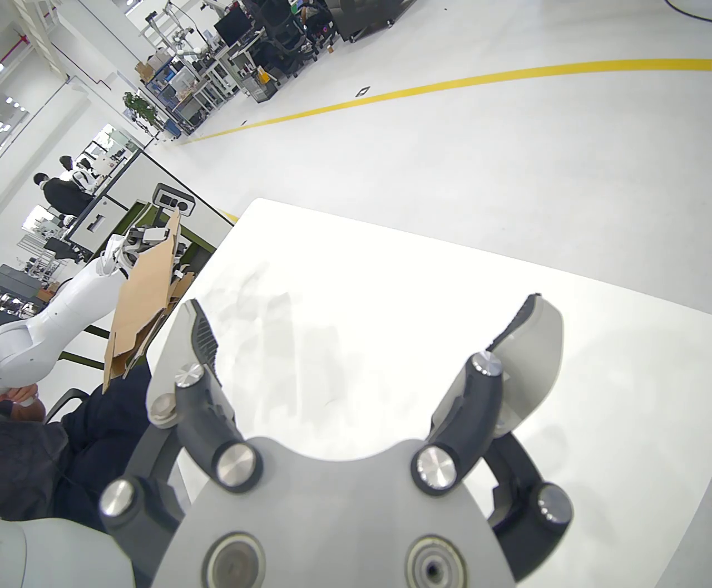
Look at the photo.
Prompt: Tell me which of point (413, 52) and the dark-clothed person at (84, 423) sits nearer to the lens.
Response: The closer one is the dark-clothed person at (84, 423).

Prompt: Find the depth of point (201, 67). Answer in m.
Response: 4.667 m.

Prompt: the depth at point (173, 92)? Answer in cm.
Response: About 484.5 cm from the camera.

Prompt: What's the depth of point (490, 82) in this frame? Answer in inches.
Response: Depth: 68.9 in.

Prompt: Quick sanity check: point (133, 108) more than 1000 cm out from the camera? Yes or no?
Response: No

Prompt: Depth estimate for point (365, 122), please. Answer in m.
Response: 2.301 m from the camera.

